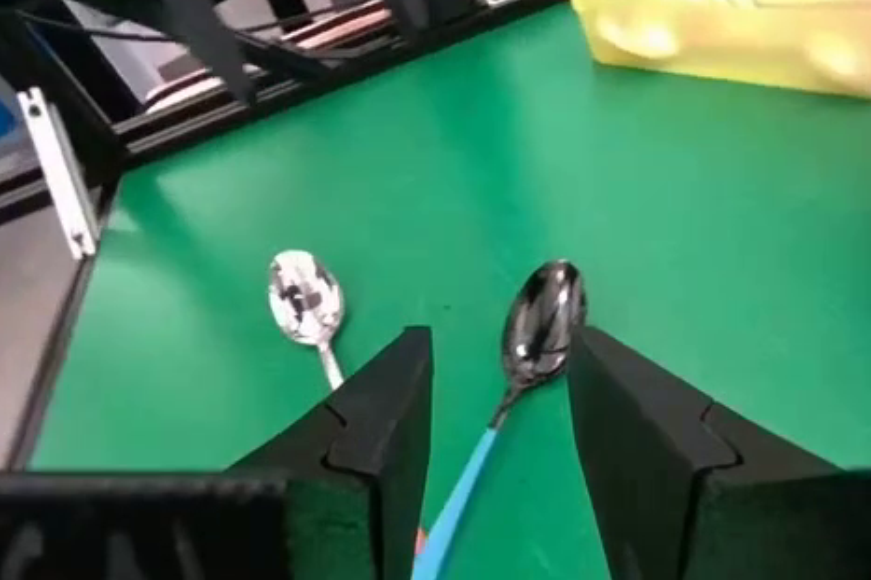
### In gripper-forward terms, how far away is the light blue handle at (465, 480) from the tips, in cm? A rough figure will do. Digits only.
12

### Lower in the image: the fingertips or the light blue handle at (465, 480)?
the light blue handle at (465, 480)

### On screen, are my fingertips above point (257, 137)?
no

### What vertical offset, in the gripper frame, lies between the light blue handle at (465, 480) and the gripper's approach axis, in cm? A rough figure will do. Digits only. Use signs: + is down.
14

